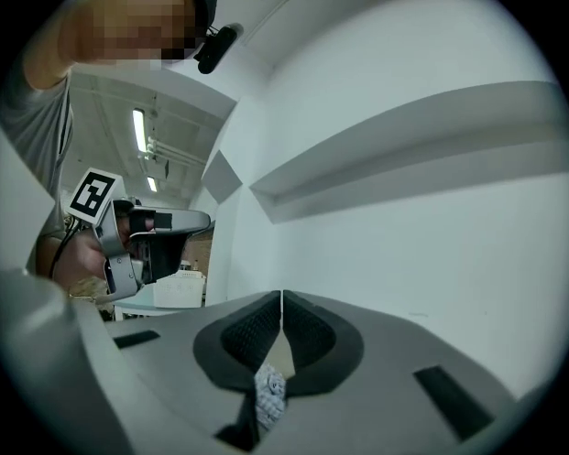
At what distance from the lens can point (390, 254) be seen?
0.301 meters

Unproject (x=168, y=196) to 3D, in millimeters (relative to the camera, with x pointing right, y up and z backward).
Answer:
(-4430, 1179, -4273)

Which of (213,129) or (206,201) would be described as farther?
(213,129)

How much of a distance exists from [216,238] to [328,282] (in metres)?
0.645

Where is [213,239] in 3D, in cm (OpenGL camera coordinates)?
(-44.0, -7.5, -80.4)

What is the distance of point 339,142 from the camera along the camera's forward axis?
329 millimetres

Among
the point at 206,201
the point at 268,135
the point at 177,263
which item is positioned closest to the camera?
the point at 177,263

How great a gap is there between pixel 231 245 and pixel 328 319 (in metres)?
0.558

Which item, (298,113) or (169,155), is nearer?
(298,113)

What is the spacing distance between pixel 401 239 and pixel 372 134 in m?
0.279

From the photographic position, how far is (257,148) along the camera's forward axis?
0.658 m

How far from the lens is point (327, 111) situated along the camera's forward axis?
33.5 cm

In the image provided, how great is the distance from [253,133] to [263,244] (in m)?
0.621

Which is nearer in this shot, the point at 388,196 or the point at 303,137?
the point at 388,196

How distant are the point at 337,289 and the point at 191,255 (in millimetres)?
3267

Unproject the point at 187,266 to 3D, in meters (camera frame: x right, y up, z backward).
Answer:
(-2.153, -0.882, -2.641)

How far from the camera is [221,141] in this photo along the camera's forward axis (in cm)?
57.6

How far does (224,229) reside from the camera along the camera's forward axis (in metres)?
0.685

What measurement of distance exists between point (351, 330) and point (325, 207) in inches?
18.19

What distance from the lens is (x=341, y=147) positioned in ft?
1.149

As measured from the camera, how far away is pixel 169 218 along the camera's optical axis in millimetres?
140

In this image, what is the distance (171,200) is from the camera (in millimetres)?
4364

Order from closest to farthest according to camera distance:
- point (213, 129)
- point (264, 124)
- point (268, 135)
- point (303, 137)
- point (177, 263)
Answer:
point (177, 263) < point (303, 137) < point (268, 135) < point (264, 124) < point (213, 129)
